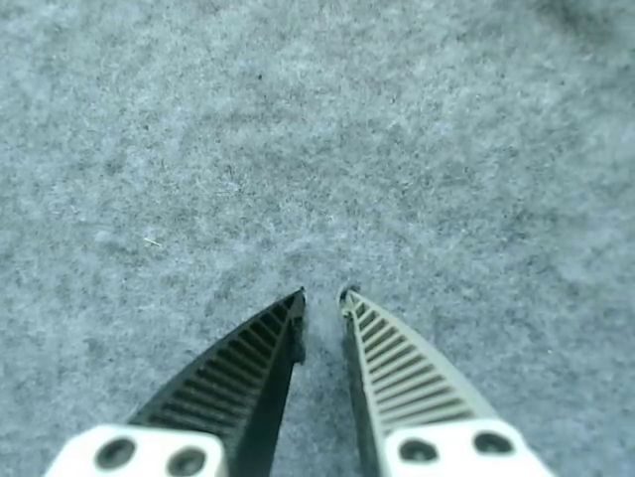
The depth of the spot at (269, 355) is 105 mm.
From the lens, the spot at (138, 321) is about 148 mm away.
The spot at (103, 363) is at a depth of 149 mm.
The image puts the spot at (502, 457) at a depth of 70 mm.
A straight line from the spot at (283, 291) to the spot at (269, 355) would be 36 mm long.
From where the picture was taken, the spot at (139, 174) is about 152 mm away.
